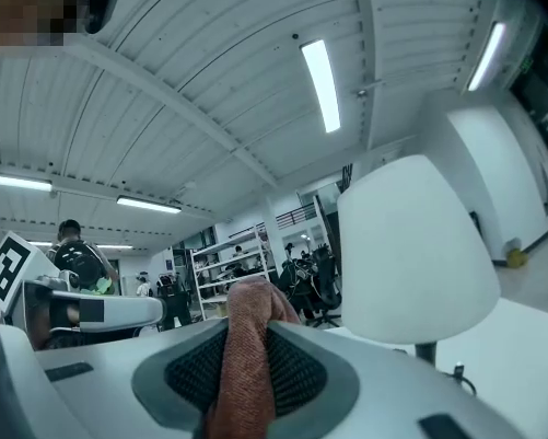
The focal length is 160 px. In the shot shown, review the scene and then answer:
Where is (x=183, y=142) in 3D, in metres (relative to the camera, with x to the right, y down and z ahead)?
(-1.207, -1.091, 1.976)

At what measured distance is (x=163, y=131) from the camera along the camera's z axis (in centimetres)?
167.9

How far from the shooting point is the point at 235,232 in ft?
17.33

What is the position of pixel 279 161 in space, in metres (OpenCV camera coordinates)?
(0.119, -1.111, 3.130)

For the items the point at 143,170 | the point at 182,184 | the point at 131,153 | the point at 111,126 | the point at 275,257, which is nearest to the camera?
the point at 111,126

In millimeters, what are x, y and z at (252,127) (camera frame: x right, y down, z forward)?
(-274, -1296, 2178)

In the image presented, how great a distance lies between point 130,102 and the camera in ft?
3.77

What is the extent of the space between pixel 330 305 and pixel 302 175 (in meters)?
2.59

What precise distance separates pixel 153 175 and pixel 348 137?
349.0 centimetres

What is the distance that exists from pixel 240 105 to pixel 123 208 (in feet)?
9.90

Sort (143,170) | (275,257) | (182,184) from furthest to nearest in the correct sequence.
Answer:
(275,257)
(182,184)
(143,170)

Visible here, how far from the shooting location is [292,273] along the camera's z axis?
240.4cm

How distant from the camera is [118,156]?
1611 millimetres

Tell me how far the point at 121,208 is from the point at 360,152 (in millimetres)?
4973

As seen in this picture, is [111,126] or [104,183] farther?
[104,183]

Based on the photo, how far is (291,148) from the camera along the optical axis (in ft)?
9.37

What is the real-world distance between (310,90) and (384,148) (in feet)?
7.39

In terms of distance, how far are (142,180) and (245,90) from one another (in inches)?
83.46

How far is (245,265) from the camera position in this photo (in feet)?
11.99

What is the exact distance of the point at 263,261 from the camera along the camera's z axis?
294.3 centimetres

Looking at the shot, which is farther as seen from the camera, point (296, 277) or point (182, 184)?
point (182, 184)

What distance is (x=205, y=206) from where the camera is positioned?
3.87 metres

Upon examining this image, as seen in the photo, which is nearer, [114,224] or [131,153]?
[131,153]
